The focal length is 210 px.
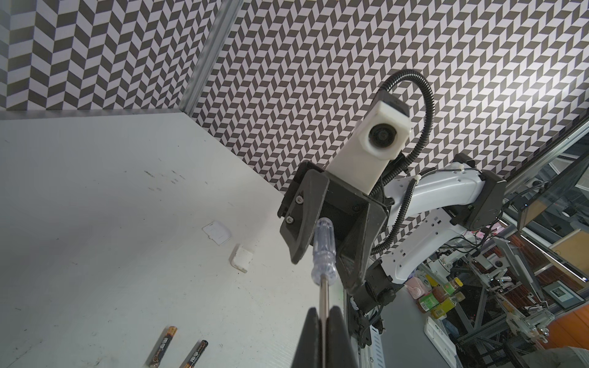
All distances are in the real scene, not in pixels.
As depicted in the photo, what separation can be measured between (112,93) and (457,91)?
3.042 feet

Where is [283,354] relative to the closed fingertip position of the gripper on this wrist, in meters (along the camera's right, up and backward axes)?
(-0.058, -0.196, -0.261)

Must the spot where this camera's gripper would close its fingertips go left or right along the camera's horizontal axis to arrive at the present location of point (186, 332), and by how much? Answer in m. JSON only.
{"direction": "left", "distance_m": 0.182}

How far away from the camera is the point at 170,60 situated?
1.838 feet

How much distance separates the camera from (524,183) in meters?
0.696

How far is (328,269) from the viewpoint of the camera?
0.101 meters

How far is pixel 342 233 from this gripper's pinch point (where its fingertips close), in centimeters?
11.8

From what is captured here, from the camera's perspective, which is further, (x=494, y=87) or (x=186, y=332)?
(x=494, y=87)

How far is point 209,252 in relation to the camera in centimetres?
39.2

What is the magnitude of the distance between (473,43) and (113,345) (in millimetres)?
961

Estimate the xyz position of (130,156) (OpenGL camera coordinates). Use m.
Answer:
(-0.383, 0.085, -0.422)

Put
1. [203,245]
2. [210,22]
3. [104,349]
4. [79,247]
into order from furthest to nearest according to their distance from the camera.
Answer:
[210,22] → [203,245] → [79,247] → [104,349]

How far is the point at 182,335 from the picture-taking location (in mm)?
282

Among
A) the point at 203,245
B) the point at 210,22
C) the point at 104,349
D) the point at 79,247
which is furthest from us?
the point at 210,22

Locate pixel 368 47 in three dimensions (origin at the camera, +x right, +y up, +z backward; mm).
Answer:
(156, 431, -619)

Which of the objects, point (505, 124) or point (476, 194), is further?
point (505, 124)

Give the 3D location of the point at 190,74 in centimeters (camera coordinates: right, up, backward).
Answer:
(-40.6, 37.8, -66.0)

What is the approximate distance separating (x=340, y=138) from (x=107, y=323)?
686mm

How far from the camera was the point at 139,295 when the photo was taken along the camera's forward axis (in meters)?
0.280

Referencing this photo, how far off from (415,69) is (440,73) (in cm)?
7.6

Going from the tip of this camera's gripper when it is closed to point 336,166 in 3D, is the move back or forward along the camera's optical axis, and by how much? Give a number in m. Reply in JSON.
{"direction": "forward", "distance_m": 0.114}

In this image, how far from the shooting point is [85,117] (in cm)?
41.7

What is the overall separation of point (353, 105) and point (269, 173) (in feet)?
1.264

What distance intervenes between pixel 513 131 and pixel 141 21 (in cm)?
104.0

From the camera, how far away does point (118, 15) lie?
0.401 m

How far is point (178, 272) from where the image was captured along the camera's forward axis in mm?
332

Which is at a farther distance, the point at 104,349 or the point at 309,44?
the point at 309,44
